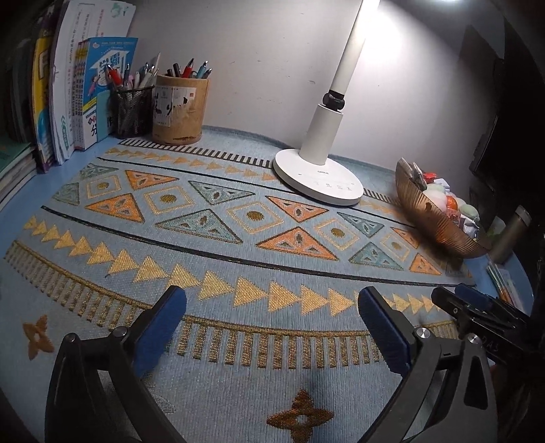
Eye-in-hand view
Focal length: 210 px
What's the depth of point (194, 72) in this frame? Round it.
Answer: That's 26 centimetres.
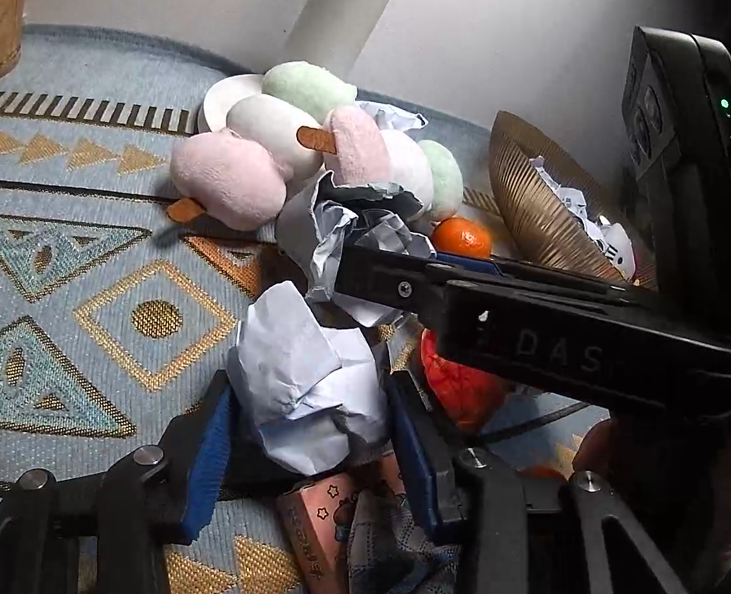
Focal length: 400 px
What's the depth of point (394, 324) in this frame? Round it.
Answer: That's 20 centimetres.
